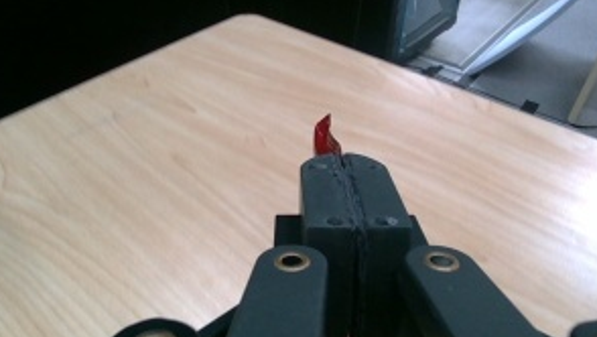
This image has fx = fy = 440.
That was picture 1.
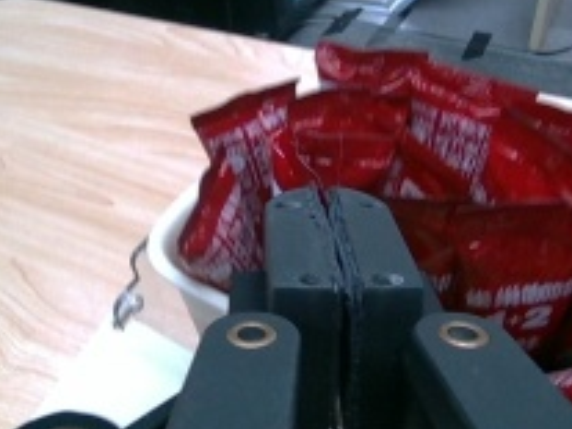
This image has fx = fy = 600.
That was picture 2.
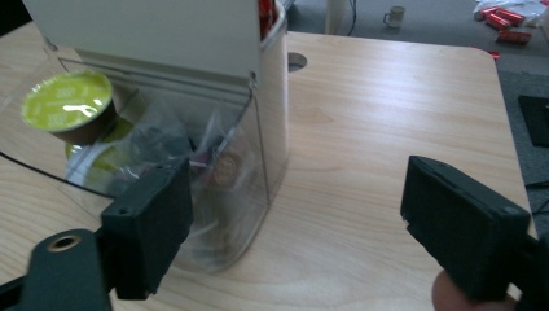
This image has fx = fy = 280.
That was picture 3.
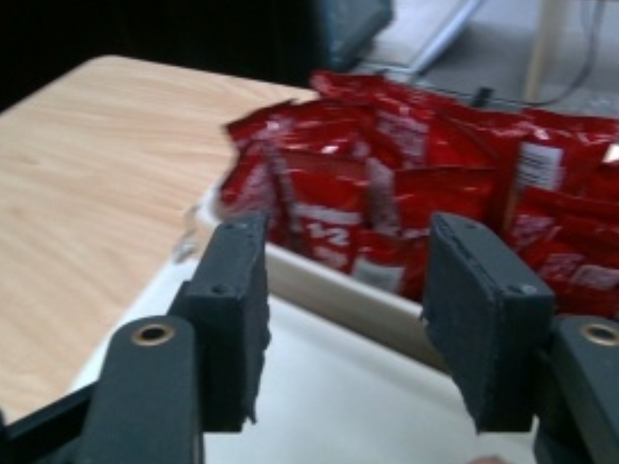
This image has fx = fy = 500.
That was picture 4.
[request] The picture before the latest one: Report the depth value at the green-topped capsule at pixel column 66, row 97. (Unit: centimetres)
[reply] 17.1
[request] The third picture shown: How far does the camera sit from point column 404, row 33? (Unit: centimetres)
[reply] 165.0
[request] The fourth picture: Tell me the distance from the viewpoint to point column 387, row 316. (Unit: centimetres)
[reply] 12.2
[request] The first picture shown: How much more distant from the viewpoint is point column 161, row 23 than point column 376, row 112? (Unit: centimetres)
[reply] 84.4
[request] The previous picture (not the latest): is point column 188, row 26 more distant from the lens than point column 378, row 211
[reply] nope
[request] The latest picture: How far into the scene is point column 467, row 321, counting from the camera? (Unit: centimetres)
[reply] 8.1
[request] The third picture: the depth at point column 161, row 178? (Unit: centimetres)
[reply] 8.0
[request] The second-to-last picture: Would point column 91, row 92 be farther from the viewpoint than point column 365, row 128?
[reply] nope
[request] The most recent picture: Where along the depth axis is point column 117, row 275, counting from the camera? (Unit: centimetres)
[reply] 34.0
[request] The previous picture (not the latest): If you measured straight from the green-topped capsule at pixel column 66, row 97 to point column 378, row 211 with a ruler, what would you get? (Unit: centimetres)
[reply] 23.4
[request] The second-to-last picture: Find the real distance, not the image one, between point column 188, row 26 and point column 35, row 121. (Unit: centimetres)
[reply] 10.9
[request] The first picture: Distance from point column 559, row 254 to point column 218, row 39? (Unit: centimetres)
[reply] 40.5
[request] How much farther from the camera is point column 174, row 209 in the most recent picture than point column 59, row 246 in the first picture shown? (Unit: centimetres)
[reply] 8.8
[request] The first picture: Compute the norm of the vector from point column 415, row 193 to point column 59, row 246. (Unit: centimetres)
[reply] 24.9
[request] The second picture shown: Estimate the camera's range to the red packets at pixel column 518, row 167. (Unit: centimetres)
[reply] 12.6
